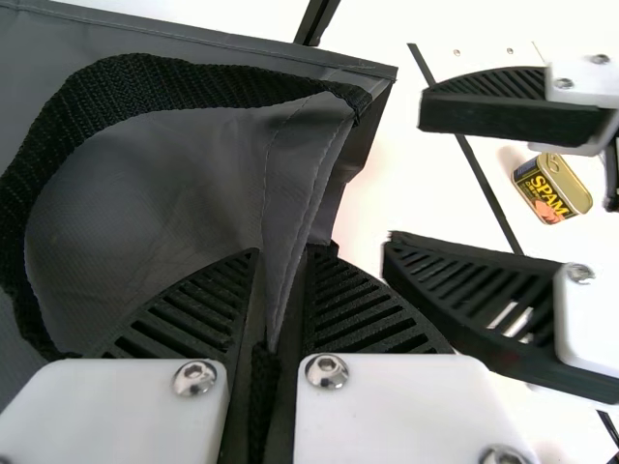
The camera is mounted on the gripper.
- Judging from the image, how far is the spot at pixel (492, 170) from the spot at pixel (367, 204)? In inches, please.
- Around 8.8 in
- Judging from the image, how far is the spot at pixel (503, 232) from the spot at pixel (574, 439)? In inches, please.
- Around 9.7 in
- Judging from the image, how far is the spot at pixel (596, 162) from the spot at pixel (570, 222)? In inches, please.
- Around 6.1 in
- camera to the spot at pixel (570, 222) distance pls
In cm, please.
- Around 55.4 cm
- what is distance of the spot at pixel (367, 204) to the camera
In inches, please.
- Around 16.5 in
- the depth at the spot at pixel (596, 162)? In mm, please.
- Around 626 mm
